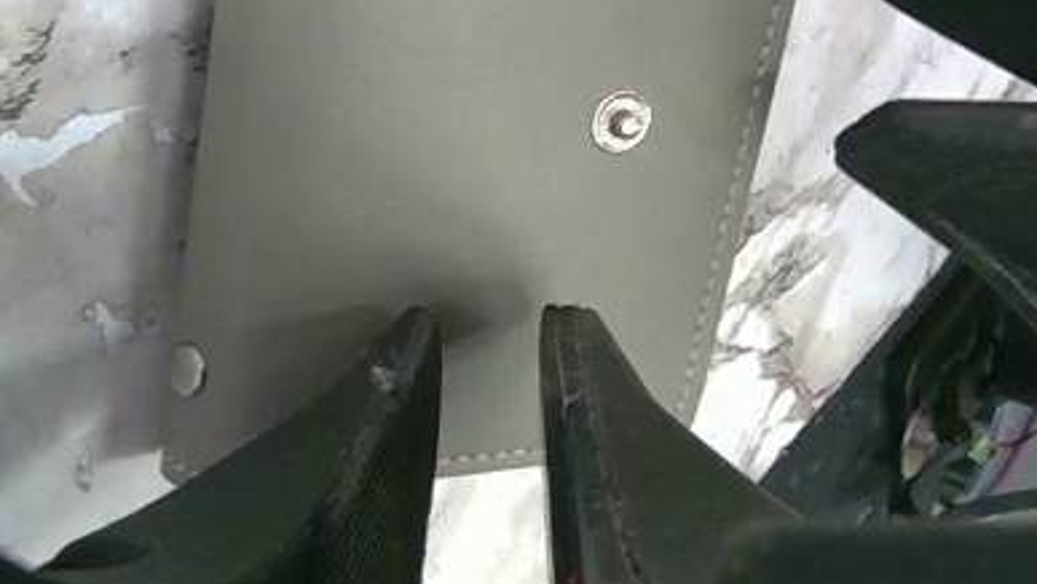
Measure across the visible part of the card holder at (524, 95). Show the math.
Actual size ≈ 7.4 cm
Endpoints: (211, 53), (763, 128)
Size in the image = √((763 − 211)² + (128 − 53)²) = 557 px
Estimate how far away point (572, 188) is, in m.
0.153
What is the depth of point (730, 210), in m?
0.163
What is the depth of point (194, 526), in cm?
7.7
